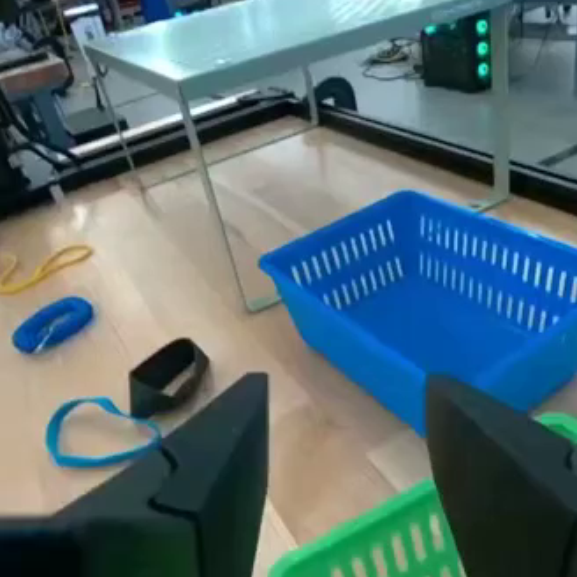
Q: Say which is more distant from the camera: the green basket located at (379, 570) or the small black clip located at (180, 356). Answer in a sentence.
A: It would be the small black clip.
Q: Is the breadth of the small black clip located at (180, 356) smaller than 1 inch? Return a boolean.
A: False
Q: Find the distance between the blue plastic basket located at (426, 289) and the camera. Answer in a sentence.
A: It's 14.1 inches away.
